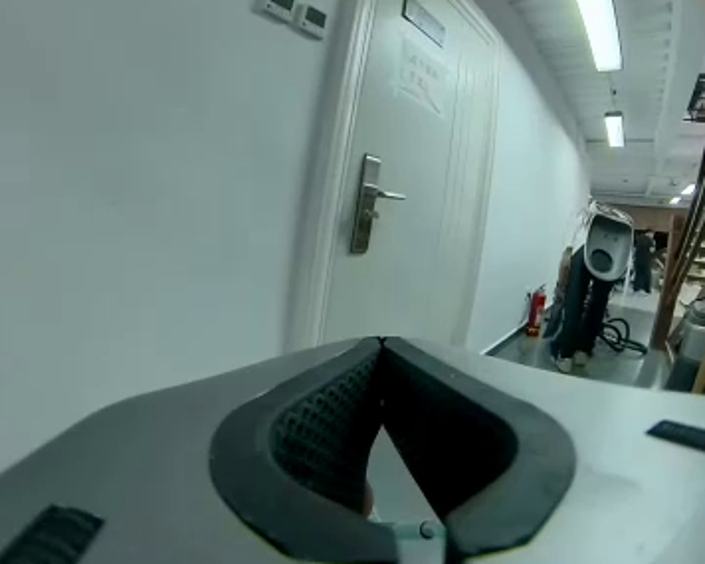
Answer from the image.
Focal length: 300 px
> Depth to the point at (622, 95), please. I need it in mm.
Roughly 2270 millimetres.
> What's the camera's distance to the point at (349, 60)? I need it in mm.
Roughly 811 millimetres.
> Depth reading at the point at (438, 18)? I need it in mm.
Roughly 1026 millimetres.
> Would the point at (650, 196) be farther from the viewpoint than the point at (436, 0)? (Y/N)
Y.
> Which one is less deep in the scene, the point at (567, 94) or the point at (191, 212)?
The point at (191, 212).
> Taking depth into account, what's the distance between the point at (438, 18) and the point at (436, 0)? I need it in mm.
Roughly 101 millimetres.
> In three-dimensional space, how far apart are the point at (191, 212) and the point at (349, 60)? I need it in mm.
Roughly 699 millimetres.
